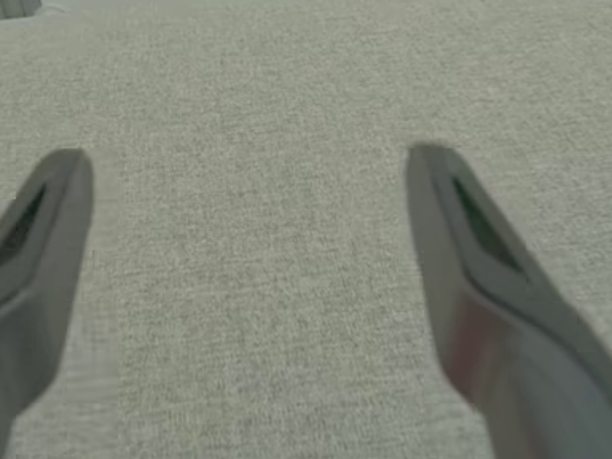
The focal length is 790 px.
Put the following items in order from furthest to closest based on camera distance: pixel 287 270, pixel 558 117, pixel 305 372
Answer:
pixel 558 117 > pixel 287 270 > pixel 305 372

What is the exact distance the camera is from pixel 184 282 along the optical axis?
9.64 inches

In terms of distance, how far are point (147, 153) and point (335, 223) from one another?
3.09 inches

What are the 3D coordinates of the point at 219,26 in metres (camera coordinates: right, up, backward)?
(-0.042, 0.100, -0.380)

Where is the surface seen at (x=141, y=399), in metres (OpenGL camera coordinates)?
(-0.044, -0.045, -0.216)

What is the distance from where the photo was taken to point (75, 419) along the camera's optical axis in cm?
21.1

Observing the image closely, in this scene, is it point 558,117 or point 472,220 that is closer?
point 472,220

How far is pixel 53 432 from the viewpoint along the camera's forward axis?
208 millimetres

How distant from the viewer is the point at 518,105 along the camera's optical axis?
0.316m

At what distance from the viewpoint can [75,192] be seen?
98 millimetres

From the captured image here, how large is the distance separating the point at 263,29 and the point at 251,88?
6.0cm

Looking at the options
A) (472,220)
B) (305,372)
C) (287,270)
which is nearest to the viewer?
(472,220)

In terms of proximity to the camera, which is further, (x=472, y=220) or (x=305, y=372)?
(x=305, y=372)

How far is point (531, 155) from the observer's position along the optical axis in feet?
0.957

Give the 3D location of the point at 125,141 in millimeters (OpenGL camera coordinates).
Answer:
(-69, 34, -299)

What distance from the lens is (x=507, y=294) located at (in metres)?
0.086

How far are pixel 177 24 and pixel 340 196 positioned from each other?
16.3cm

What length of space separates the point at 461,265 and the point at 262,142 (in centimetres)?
21.5

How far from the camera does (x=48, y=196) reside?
0.312ft

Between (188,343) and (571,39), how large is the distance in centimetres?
23.4

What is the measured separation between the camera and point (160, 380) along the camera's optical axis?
0.220 metres

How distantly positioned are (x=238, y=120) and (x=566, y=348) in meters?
0.241
